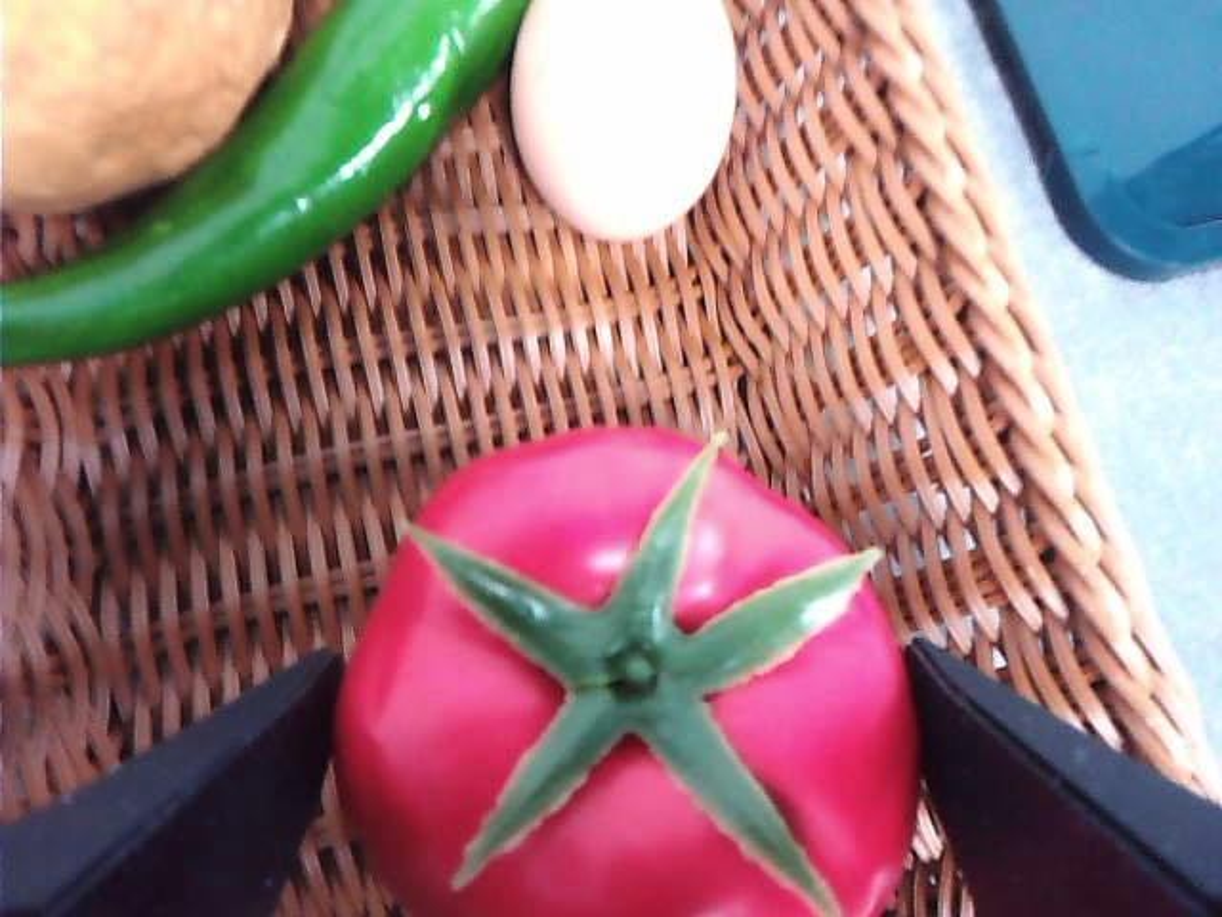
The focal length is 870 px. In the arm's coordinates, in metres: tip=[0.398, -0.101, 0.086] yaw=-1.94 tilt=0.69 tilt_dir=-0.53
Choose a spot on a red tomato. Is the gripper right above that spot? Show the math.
Red tomato: at (631, 709)
Going straight down, the gripper lands at: (632, 668)
Error right in the image ≈ -0.004 m
Error up in the image ≈ -0.006 m
Image right, in the arm's axes = (cos(yaw), sin(yaw)) = (cos(-1.94), sin(-1.94)) = (-0.361, -0.933)
Image up, in the arm's axes = (-sin(yaw), cos(yaw)) = (0.933, -0.361)
Move = error right × image right + error up × image up = -0.004 × (-0.361, -0.933) + (-0.006) × (0.933, -0.361) = (-0.004, 0.006) m
Target = tip + move = (0.398, -0.101) + (-0.004, 0.006) = (0.394, -0.095) m
Length of the move = √((-0.004)² + 0.006²) = 0.007 m
Lined up (within 0.02 m)? 0.007 < 0.02, so yes
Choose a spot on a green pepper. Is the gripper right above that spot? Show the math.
Green pepper: at (270, 182)
Going straight down, the gripper lands at: (632, 668)
Error right in the image ≈ -0.063 m
Error up in the image ≈ 0.087 m
Image right, in the arm's axes = (cos(yaw), sin(yaw)) = (cos(-1.94), sin(-1.94)) = (-0.361, -0.933)
Image up, in the arm's axes = (-sin(yaw), cos(yaw)) = (0.933, -0.361)
Move = error right × image right + error up × image up = -0.063 × (-0.361, -0.933) + 0.087 × (0.933, -0.361) = (0.104, 0.027) m
Target = tip + move = (0.398, -0.101) + (0.104, 0.027) = (0.502, -0.074) m
Length of the move = √(0.104² + 0.027²) = 0.107 m
Lined up (within 0.02 m)? 0.107 ≥ 0.02, so no
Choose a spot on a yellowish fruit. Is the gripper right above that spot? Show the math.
Yellowish fruit: at (125, 86)
Going straight down, the gripper lands at: (632, 668)
Error right in the image ≈ -0.077 m
Error up in the image ≈ 0.084 m
Image right, in the arm's axes = (cos(yaw), sin(yaw)) = (cos(-1.94), sin(-1.94)) = (-0.361, -0.933)
Image up, in the arm's axes = (-sin(yaw), cos(yaw)) = (0.933, -0.361)
Move = error right × image right + error up × image up = -0.077 × (-0.361, -0.933) + 0.084 × (0.933, -0.361) = (0.106, 0.042) m
Target = tip + move = (0.398, -0.101) + (0.106, 0.042) = (0.504, -0.059) m
Length of the move = √(0.106² + 0.042²) = 0.114 m
Lined up (within 0.02 m)? 0.114 ≥ 0.02, so no
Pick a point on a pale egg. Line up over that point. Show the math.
Pale egg: at (621, 106)
Going straight down, the gripper lands at: (632, 668)
Error right in the image ≈ -0.001 m
Error up in the image ≈ 0.102 m
Image right, in the arm's axes = (cos(yaw), sin(yaw)) = (cos(-1.94), sin(-1.94)) = (-0.361, -0.933)
Image up, in the arm's axes = (-sin(yaw), cos(yaw)) = (0.933, -0.361)
Move = error right × image right + error up × image up = -0.001 × (-0.361, -0.933) + 0.102 × (0.933, -0.361) = (0.096, -0.036) m
Target = tip + move = (0.398, -0.101) + (0.096, -0.036) = (0.494, -0.137) m
Length of the move = √(0.096² + (-0.036)²) = 0.103 m
Lined up before moving (within 0.02 m)? 0.103 ≥ 0.02, so no
